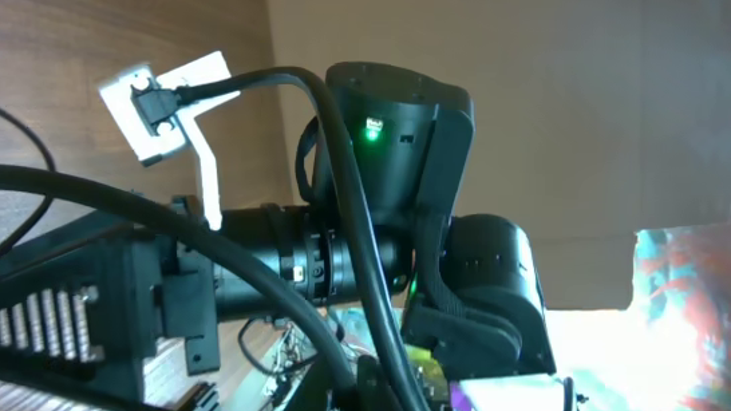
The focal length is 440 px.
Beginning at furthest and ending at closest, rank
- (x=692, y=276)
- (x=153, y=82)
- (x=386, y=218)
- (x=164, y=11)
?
1. (x=692, y=276)
2. (x=164, y=11)
3. (x=386, y=218)
4. (x=153, y=82)

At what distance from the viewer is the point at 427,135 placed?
0.622ft

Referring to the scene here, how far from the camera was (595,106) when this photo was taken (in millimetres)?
758

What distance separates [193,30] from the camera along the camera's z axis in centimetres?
62.6

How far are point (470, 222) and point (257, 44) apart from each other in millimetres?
686

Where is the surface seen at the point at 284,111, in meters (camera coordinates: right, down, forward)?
(-0.167, -0.191, 0.891)

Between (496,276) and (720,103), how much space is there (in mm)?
738

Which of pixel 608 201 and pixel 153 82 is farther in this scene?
pixel 608 201

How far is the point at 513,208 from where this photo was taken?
0.824m

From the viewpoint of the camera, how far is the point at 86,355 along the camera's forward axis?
147 millimetres

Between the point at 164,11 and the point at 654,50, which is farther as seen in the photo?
the point at 654,50

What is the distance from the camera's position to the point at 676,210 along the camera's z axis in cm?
76.2

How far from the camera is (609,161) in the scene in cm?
77.1

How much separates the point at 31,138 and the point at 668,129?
2.907 feet

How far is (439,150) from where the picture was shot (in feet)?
0.629

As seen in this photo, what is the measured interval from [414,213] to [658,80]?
0.716m

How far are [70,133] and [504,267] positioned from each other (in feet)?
1.437

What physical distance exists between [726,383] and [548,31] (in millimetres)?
2164

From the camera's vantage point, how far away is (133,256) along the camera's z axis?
0.472 ft

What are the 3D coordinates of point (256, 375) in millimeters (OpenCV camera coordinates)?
(-193, 301, 749)

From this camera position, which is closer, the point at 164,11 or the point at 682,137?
the point at 164,11

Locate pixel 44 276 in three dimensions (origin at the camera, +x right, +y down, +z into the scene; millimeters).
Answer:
(-110, 24, 143)

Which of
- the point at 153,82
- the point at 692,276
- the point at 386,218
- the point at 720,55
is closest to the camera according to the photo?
the point at 153,82
